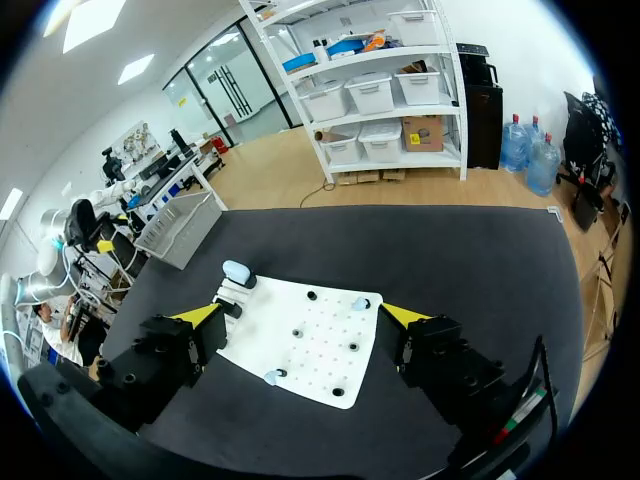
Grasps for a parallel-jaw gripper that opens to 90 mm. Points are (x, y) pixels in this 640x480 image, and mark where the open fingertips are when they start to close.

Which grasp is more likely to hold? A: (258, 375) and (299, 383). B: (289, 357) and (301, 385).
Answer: A

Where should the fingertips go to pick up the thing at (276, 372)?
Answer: [[273, 364], [283, 392]]

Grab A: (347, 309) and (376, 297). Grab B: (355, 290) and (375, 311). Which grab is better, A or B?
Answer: B

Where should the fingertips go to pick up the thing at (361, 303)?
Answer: [[361, 288], [363, 320]]

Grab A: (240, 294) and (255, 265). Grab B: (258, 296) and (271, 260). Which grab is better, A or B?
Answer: A

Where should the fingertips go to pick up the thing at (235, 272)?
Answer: [[235, 289], [249, 266]]

